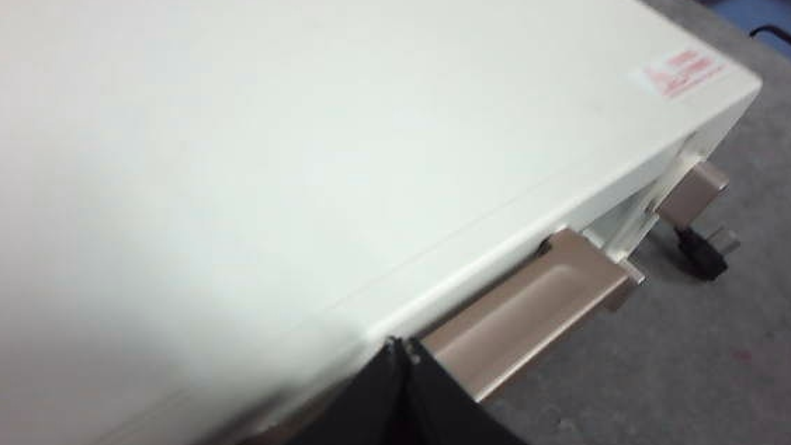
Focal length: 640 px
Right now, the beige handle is 8.2 cm from the gripper tips.
